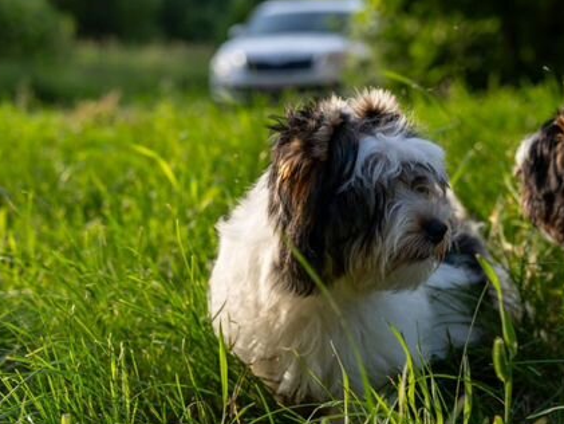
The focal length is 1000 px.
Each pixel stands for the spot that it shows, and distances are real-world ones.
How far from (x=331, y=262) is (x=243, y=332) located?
1.47 ft

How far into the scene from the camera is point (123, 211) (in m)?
4.53

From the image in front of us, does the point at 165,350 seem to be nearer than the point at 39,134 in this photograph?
Yes

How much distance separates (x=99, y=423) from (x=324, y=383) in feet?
2.38

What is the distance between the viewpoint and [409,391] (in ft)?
7.98

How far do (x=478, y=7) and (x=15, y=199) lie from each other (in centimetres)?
724

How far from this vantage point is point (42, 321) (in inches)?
125

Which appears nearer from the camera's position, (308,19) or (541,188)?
(541,188)

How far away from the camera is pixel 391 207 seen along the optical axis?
2801 millimetres

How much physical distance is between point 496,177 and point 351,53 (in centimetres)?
799

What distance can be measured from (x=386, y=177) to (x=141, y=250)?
4.17ft

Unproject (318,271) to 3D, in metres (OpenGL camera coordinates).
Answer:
(0.10, -0.17, -2.86)

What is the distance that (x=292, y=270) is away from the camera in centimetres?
285

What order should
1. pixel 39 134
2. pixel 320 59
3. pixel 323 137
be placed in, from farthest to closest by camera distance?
pixel 320 59
pixel 39 134
pixel 323 137

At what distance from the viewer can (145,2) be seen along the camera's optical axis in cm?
3829

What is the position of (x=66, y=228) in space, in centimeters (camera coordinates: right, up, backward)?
(-79, -6, -372)

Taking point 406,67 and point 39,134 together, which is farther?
point 406,67

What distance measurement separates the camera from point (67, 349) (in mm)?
3002

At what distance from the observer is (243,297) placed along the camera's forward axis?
3.09 meters

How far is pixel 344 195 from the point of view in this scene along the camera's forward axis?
278cm

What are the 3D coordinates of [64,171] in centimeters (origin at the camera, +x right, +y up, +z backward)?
(-116, 22, -543)

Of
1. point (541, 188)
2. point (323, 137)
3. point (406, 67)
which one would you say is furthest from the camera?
point (406, 67)

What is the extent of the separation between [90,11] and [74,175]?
33754mm
